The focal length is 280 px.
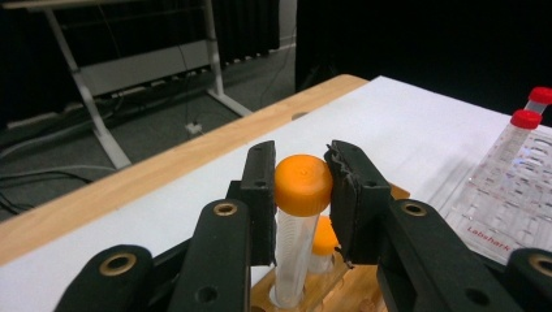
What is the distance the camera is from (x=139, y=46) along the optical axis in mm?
1790

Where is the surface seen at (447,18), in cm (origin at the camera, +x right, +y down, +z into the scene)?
(56.9, -45.9, 93.3)

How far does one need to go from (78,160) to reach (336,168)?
1672 mm

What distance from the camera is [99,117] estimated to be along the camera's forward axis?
4.823 feet

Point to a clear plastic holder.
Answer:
(514,200)

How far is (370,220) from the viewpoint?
7.4 centimetres

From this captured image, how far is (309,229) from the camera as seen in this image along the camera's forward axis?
9.8 centimetres

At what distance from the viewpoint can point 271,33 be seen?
2.516 m

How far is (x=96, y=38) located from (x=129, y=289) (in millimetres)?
1992

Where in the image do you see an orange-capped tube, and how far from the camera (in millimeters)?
[294,247], 106 millimeters

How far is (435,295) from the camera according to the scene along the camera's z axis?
0.047 metres

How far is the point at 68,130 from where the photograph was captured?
1609mm

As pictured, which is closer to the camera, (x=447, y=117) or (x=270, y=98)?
(x=447, y=117)

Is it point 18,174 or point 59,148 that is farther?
point 59,148

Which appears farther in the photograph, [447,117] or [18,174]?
[18,174]

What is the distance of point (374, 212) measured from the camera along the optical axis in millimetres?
73

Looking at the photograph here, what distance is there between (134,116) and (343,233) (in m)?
1.915

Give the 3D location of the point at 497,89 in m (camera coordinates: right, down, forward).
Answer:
(0.699, -0.213, 0.882)
